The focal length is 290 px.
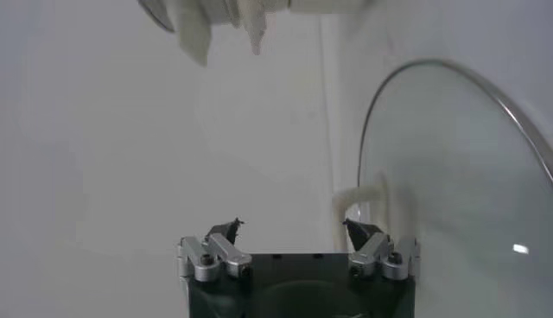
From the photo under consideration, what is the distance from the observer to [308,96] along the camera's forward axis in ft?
1.803

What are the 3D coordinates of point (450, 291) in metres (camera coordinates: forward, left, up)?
(0.204, -0.126, -0.092)

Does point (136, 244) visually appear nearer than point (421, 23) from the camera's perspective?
No

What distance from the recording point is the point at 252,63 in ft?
1.782

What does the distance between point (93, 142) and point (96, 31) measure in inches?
8.12

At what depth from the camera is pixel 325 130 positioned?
1.810 ft

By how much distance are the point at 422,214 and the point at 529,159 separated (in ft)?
0.337

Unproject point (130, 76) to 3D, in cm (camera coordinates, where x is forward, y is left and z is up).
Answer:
(52.6, 27.2, 16.2)

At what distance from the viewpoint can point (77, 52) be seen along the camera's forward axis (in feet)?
1.710

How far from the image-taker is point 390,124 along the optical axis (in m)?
0.268

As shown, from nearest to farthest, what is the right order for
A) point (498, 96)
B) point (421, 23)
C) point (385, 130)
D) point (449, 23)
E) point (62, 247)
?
point (498, 96), point (449, 23), point (421, 23), point (385, 130), point (62, 247)

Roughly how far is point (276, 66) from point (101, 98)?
32.9cm

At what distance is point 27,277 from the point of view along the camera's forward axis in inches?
19.84

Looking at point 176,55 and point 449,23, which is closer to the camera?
point 449,23

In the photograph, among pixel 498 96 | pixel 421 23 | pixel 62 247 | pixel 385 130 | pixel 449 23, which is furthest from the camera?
pixel 62 247

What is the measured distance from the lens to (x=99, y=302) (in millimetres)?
514

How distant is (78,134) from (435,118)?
571 millimetres

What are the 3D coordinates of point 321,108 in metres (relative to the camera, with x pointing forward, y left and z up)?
(0.551, -0.087, 0.106)

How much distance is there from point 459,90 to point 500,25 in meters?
0.039

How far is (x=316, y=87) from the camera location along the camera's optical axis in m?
0.550

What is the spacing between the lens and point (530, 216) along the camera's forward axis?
13.7cm

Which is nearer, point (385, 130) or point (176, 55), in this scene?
point (385, 130)

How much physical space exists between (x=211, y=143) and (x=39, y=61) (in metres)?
0.344
